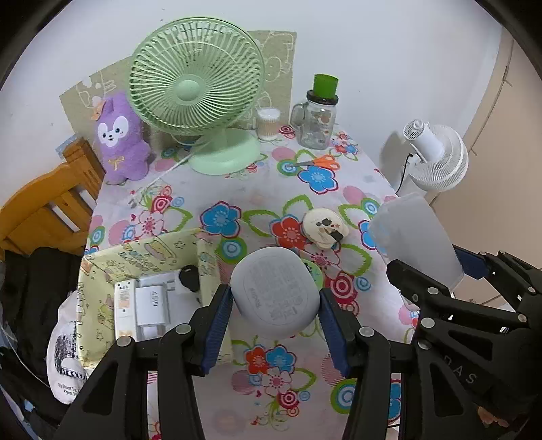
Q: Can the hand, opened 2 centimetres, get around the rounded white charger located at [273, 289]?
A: No
